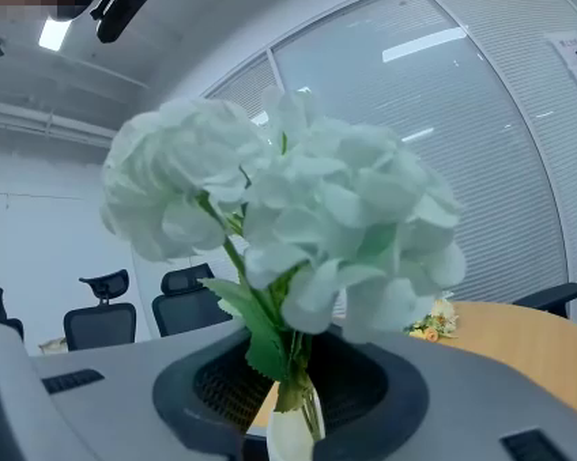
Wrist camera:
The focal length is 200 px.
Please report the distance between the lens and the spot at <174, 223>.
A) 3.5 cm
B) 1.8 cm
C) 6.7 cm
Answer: C)
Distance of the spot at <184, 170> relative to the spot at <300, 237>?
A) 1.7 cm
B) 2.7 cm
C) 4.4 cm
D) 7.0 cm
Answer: C)
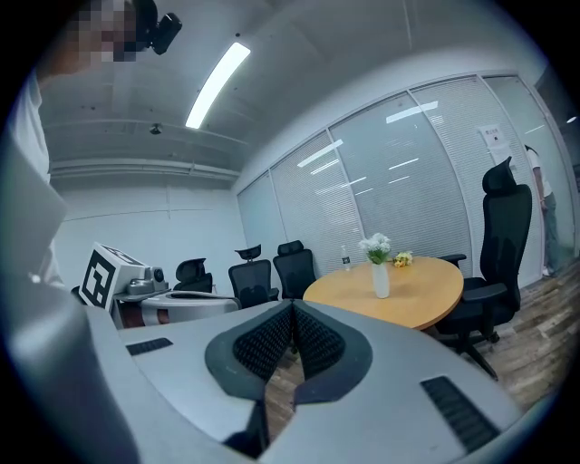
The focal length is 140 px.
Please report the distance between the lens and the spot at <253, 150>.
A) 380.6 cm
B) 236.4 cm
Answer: B)
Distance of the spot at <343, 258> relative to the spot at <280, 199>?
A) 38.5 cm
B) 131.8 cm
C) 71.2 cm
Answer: B)
